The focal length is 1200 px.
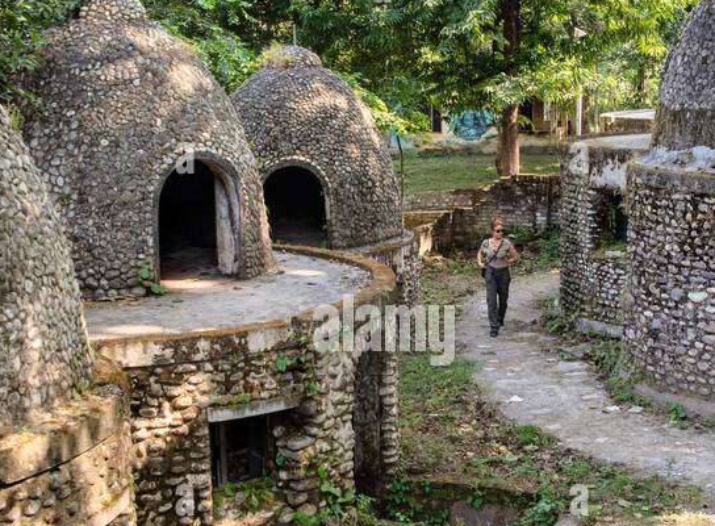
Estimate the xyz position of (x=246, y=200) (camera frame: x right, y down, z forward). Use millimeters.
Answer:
(-1299, -715, 14239)

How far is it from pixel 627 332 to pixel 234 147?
683cm

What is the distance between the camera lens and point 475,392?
57.7ft

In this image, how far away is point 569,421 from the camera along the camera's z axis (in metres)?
15.8

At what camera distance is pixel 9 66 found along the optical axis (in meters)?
13.4

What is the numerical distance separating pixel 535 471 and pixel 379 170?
7121 millimetres

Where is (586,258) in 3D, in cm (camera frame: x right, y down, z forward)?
(407, -7, 2127)

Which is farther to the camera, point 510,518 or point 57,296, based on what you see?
point 510,518

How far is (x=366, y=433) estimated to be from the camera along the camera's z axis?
44.5ft

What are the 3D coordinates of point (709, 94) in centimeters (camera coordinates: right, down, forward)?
(456, -217, 1574)

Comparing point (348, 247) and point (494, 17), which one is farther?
point (494, 17)

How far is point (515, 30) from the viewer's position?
89.1ft

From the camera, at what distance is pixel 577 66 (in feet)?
87.8

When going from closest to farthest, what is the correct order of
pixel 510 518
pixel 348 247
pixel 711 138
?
pixel 510 518
pixel 711 138
pixel 348 247

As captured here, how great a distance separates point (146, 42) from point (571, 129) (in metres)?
29.7

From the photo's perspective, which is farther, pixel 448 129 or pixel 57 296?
pixel 448 129

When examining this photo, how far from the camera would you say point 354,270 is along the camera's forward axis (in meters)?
14.7

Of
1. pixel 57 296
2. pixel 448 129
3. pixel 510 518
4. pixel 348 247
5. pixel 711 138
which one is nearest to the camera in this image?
pixel 57 296

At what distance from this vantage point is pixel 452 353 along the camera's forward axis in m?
19.8

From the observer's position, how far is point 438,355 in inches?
783

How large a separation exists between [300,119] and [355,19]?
785 cm

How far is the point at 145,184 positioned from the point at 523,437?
5730 mm

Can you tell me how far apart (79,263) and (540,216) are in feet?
59.0
